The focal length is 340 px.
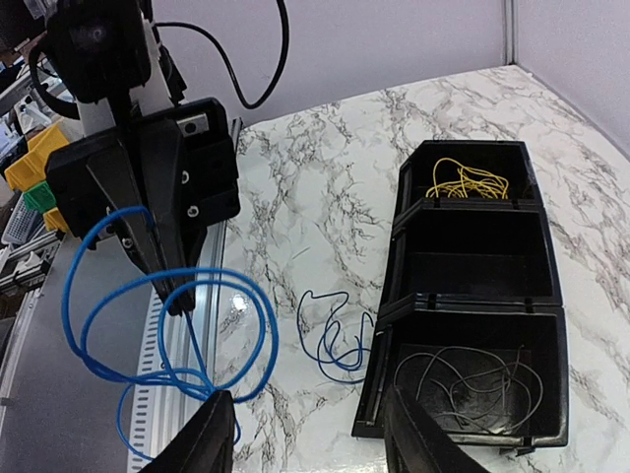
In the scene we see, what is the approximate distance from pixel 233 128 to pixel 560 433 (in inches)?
32.21

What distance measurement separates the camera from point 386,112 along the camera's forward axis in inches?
25.25

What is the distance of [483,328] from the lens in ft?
0.903

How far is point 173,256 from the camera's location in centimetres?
11.6

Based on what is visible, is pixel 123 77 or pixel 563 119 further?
pixel 563 119

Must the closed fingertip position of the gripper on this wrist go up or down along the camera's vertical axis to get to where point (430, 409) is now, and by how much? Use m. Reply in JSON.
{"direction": "down", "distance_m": 0.117}

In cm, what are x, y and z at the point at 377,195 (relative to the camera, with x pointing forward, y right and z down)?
(49.6, 10.5, -5.7)

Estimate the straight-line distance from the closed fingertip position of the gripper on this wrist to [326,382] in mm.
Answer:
266

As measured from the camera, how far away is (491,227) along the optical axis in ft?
1.111

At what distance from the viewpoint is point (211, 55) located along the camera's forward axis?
0.692 meters

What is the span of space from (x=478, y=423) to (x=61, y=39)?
393 millimetres

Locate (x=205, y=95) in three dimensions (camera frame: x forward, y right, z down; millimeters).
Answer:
(765, -250, -341)

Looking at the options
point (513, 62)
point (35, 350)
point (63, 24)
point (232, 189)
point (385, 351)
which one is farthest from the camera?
point (513, 62)

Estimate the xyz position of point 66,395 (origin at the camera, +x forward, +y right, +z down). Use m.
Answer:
(0.407, -0.386, 0.259)

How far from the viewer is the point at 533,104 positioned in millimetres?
543

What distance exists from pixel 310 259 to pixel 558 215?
0.353 m

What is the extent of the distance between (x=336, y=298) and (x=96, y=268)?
19.32 inches

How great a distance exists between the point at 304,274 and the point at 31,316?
2.040 feet

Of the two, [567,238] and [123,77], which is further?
[567,238]

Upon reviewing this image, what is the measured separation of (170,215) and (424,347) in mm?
296

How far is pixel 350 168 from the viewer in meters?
0.557

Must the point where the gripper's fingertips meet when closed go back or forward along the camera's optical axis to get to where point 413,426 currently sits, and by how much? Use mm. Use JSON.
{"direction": "back", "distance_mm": 24}

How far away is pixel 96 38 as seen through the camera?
0.314ft

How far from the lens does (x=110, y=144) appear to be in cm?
13.5

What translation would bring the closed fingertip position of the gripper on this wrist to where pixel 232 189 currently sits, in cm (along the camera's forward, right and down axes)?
(9.8, -4.4, -7.7)

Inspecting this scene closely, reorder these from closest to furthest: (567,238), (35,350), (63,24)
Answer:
1. (63,24)
2. (567,238)
3. (35,350)

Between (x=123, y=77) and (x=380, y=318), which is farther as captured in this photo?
(x=380, y=318)
